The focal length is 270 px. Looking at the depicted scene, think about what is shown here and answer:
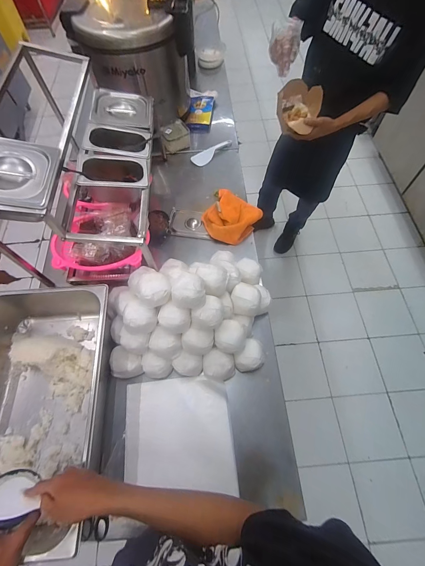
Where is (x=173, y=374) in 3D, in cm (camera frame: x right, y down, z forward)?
(-10.5, 24.6, 73.2)

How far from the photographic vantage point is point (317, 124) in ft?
2.89

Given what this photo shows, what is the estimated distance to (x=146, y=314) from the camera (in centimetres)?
65.1

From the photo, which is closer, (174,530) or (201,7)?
(174,530)

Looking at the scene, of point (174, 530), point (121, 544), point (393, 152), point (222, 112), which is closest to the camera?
point (174, 530)

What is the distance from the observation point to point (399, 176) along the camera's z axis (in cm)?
195.1

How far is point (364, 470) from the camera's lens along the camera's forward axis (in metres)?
1.30

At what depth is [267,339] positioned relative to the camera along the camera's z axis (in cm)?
76.3

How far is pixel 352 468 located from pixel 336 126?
148.8 cm

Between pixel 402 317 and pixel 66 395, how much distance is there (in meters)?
1.80

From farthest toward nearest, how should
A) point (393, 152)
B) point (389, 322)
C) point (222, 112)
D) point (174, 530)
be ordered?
point (393, 152) > point (389, 322) > point (222, 112) > point (174, 530)

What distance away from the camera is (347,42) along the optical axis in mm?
916

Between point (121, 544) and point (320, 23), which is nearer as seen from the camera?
point (121, 544)

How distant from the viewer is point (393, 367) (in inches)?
60.69

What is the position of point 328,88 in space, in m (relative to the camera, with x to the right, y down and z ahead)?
(0.430, -0.720, 1.010)

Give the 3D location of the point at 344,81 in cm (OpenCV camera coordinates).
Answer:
(46.8, -71.7, 97.1)

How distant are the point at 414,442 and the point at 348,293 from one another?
832 mm

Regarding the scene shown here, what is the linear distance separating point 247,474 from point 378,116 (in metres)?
2.69

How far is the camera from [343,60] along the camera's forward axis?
3.099 feet

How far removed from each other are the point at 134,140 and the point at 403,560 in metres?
1.94

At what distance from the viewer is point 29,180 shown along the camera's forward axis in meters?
0.57

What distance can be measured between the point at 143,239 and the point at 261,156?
2.06m

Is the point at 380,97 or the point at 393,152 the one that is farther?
the point at 393,152
